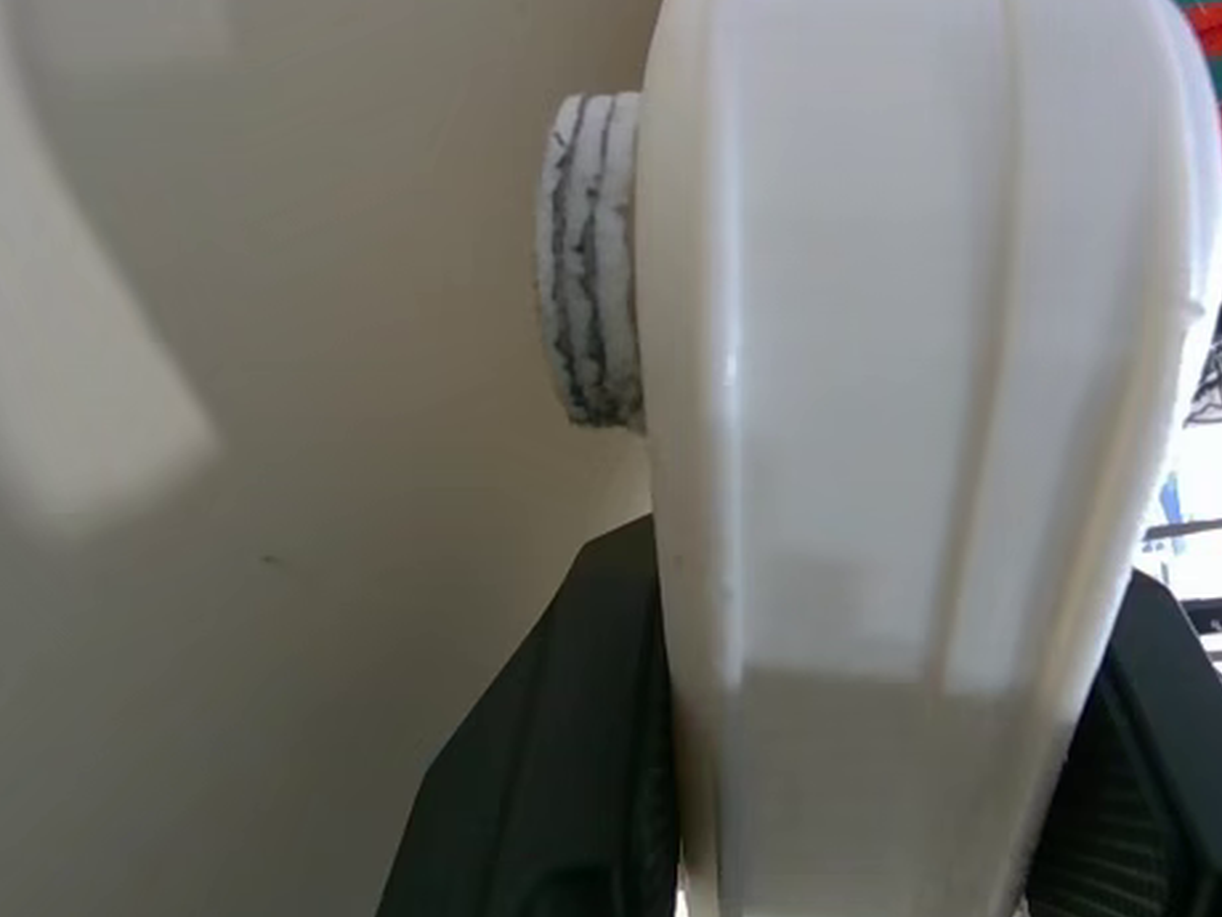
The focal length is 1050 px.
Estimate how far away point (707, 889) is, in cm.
7.8
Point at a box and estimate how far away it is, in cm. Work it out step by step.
Position in the image: (915, 365)
Edge pixels: (646, 418), (1183, 418)
Apparent span = 1183 − 646 = 537 px
Actual span ≈ 3.0 cm
Distance = focal length × actual span / apparent span = 1050 × 3.0 / 537 = 5.9 cm
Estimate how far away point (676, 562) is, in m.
0.06
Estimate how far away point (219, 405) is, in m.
0.08
